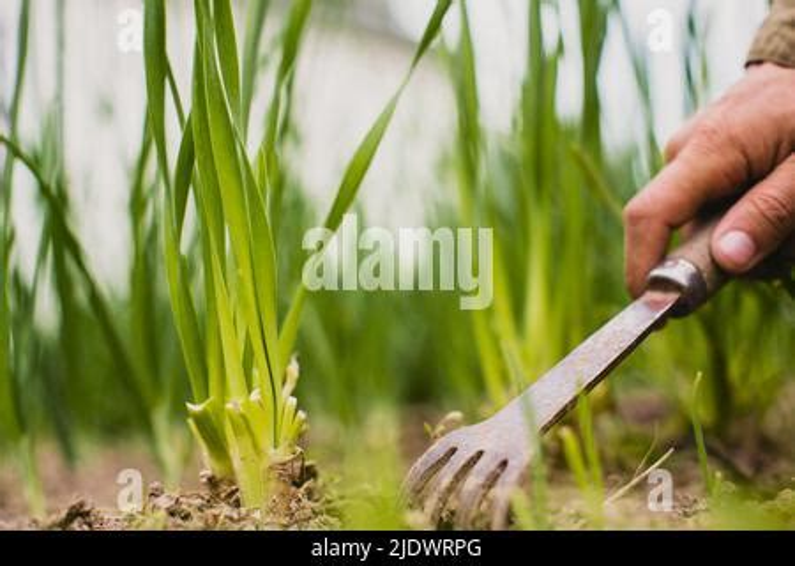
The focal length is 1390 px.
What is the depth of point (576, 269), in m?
0.967
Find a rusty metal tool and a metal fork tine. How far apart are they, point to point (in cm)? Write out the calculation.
Rusty metal tool: pixel (553, 395), depth: about 66.0 cm
Metal fork tine: pixel (449, 483), depth: about 64.1 cm
Gap across the image: about 6.4 cm
Depth gap = 66.0 - 64.1 = 1.9 cm
Straight-line distance = sqrt(gap across the image^2 + depth gap^2) = sqrt(6.4^2 + 1.9^2) = 6.7 cm
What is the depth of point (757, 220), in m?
0.783
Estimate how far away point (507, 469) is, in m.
0.624
